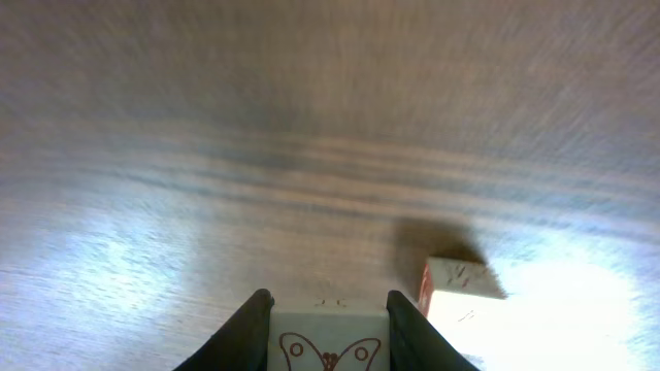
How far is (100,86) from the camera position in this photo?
6.62 inches

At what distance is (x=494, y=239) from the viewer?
6.08 inches

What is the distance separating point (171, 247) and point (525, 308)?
0.187 metres

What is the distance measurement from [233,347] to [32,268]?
0.744ft

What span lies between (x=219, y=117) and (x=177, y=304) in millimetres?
116

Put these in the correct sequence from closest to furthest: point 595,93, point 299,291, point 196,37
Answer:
1. point 595,93
2. point 196,37
3. point 299,291

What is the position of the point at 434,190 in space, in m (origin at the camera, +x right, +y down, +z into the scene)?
(0.049, 0.003, 0.153)

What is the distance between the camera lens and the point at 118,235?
19.2 cm

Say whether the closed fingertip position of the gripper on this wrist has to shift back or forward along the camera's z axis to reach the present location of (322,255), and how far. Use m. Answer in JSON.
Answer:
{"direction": "forward", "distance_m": 0.078}

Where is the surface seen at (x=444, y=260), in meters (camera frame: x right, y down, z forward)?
(0.056, 0.036, 0.160)

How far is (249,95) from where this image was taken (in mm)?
156

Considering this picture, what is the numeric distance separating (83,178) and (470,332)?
211 mm

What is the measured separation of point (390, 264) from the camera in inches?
6.58

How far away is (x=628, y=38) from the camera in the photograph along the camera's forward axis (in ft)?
0.410

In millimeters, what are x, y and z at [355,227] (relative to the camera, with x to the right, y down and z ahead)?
(14, 21, 165)

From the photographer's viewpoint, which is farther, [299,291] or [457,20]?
[299,291]

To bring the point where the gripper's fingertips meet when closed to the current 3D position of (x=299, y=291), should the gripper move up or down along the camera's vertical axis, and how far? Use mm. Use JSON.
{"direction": "down", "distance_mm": 23}

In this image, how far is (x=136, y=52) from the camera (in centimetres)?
16.0

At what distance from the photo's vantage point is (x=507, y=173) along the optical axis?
0.478ft

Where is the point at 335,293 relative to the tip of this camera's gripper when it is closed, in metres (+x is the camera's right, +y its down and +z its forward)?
(0.005, 0.023, 0.082)

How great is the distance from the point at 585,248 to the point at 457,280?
6.2 centimetres

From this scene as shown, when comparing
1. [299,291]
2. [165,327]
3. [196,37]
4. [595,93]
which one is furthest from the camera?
[165,327]

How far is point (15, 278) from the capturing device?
216 mm

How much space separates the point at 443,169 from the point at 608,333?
11.2cm

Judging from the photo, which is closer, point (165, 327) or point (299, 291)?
point (299, 291)

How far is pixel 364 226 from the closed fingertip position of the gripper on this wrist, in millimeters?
73

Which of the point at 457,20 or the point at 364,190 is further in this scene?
the point at 364,190
